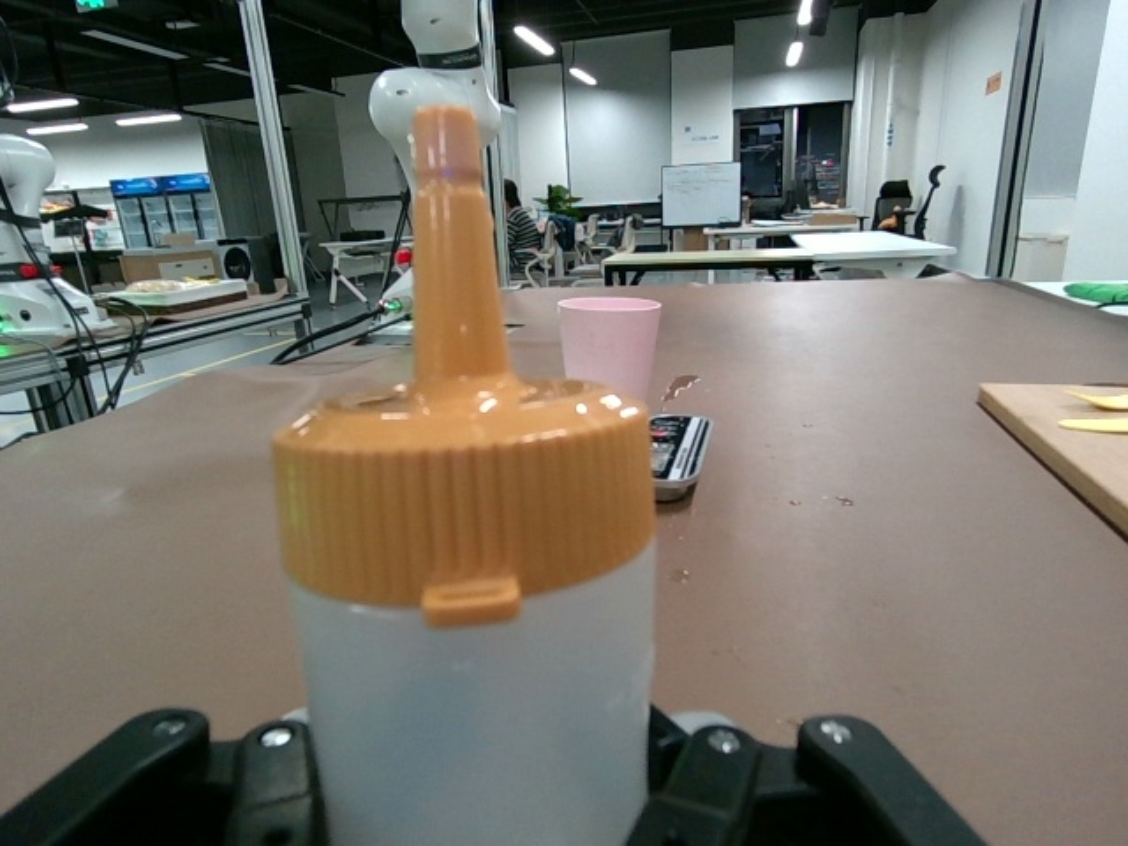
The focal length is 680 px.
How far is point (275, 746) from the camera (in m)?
0.109
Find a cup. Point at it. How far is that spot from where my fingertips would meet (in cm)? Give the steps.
Where the fingertips would meet: pixel (523, 674), depth ≈ 16.4 cm
Cup: pixel (608, 333), depth ≈ 47.6 cm
Forward = object depth − fingertip depth = 47.6 − 16.4 = 31.2 cm
Right of the fingertips ≈ 3.9 cm
Down from the fingertips ≈ -12.4 cm
Distance = √(forward² + right² + down²) = √(31.2² + 3.9² + (-12.4)²) = 33.8 cm
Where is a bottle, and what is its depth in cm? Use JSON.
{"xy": [467, 506], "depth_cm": 7.1}
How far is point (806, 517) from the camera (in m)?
0.422
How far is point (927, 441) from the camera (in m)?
0.541
